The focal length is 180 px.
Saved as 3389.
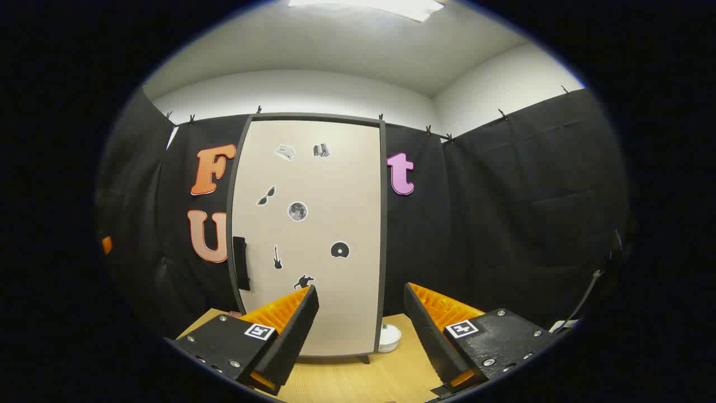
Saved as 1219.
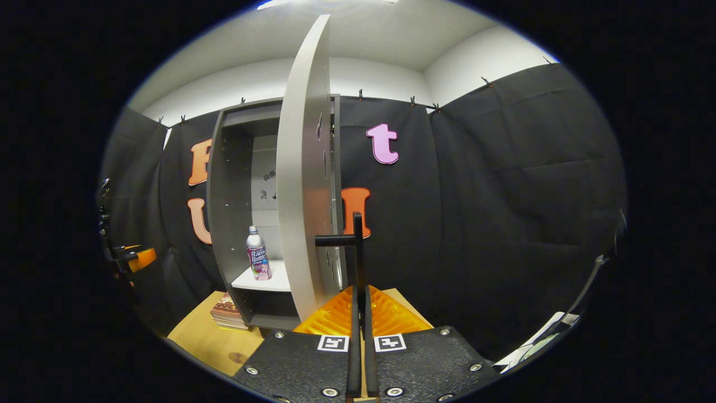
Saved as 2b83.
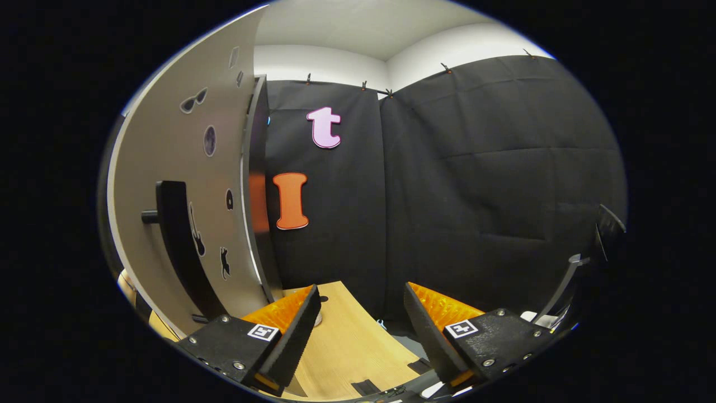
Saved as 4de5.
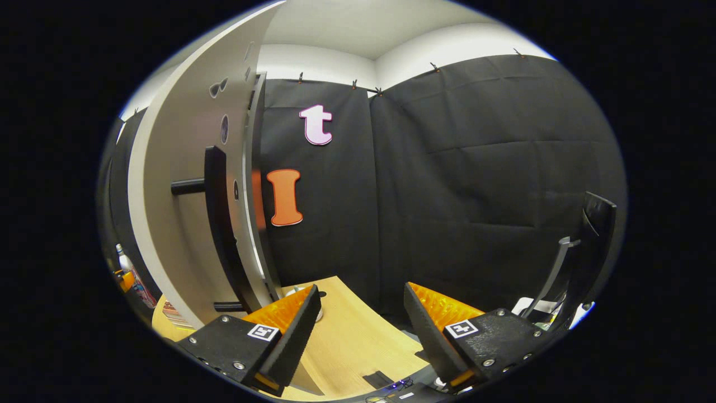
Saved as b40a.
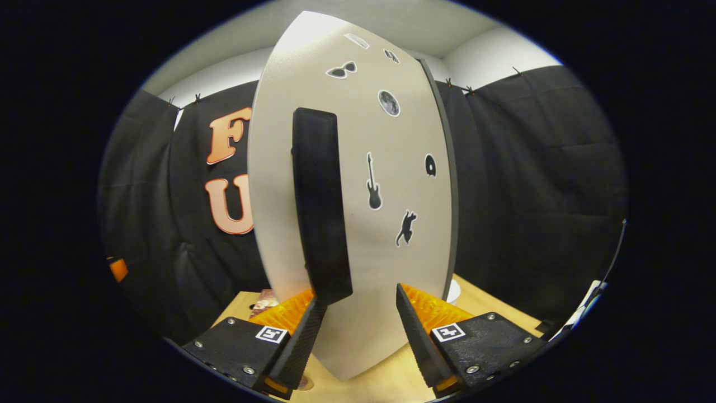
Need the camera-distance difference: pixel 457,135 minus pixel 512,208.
The depth of pixel 457,135 minus the depth of pixel 512,208 comes out to 0.147 metres.
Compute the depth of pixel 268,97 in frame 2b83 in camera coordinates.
The image puts pixel 268,97 in frame 2b83 at a depth of 0.758 metres.
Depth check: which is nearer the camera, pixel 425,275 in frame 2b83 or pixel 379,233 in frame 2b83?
Of pixel 425,275 in frame 2b83 and pixel 379,233 in frame 2b83, the one in front from the camera's view is pixel 425,275 in frame 2b83.
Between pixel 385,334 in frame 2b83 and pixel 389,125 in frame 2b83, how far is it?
Straight-line distance, pixel 389,125 in frame 2b83 to pixel 385,334 in frame 2b83: 1.272 metres.
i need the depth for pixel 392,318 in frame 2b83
The camera is separated from pixel 392,318 in frame 2b83 by 1.074 metres.
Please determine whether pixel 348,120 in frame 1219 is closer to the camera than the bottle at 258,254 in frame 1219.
no
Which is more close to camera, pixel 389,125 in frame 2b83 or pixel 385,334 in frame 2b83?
Looking at pixel 389,125 in frame 2b83 and pixel 385,334 in frame 2b83, the camera sits closer to pixel 385,334 in frame 2b83.
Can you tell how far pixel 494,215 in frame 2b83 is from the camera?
Relative to the camera, pixel 494,215 in frame 2b83 sits at a depth of 0.533 metres.
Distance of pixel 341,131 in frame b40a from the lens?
Pixel 341,131 in frame b40a lies at roughly 0.146 metres from the camera.
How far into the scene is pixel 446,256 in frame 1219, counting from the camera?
Pixel 446,256 in frame 1219 sits 1.053 metres from the camera.
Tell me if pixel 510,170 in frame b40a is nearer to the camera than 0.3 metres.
no
